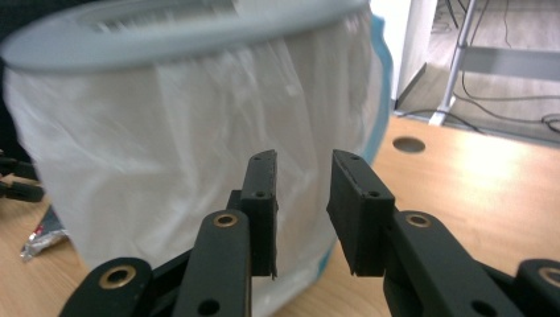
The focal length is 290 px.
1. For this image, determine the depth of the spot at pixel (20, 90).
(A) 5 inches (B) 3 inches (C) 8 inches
A
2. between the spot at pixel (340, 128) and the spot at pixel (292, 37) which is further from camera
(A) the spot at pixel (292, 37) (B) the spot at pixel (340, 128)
B
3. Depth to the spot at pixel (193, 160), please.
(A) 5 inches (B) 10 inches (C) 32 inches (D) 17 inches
A
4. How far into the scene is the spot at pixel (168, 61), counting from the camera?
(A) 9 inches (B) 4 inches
B
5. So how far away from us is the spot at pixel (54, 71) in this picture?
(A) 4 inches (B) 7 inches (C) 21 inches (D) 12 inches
A
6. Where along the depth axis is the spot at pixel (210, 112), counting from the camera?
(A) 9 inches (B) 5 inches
B
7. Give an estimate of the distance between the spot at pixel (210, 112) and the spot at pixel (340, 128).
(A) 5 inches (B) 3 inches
B
